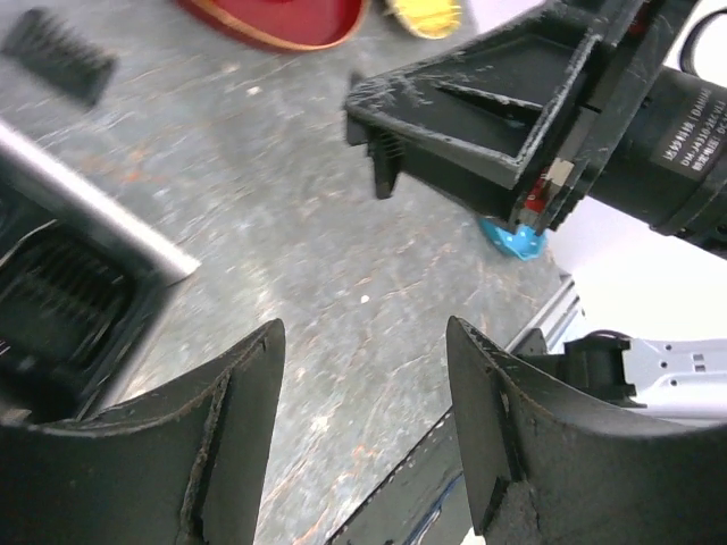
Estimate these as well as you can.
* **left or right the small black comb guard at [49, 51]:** Left
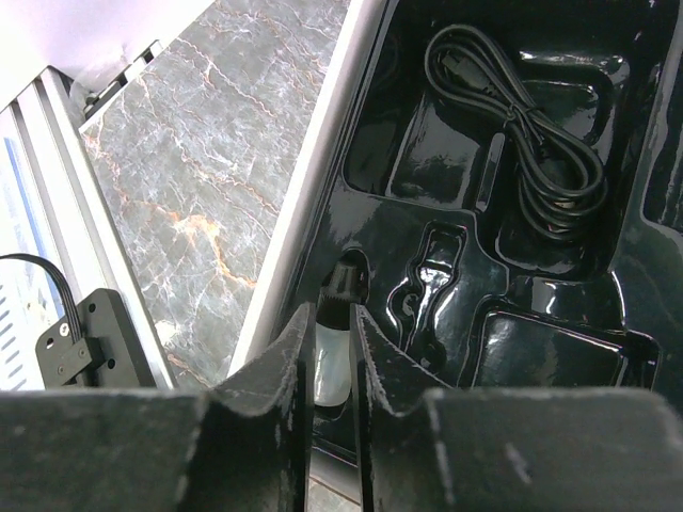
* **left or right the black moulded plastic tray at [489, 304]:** Right
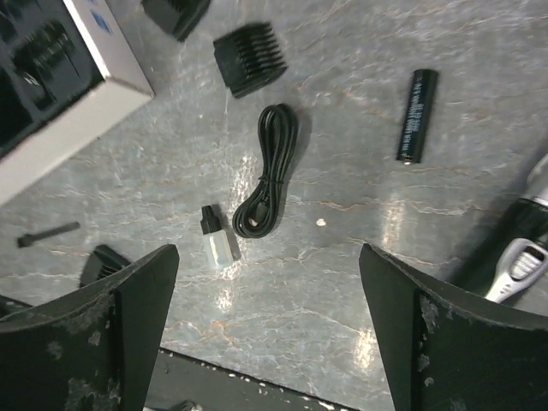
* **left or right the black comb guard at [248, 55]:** Left
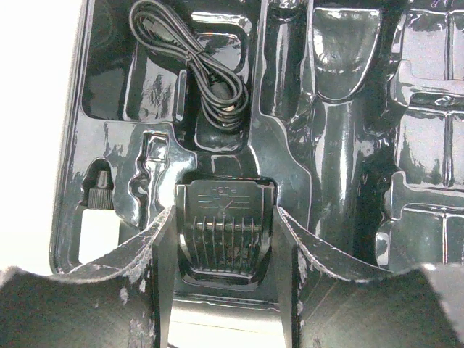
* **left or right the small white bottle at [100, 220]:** Left
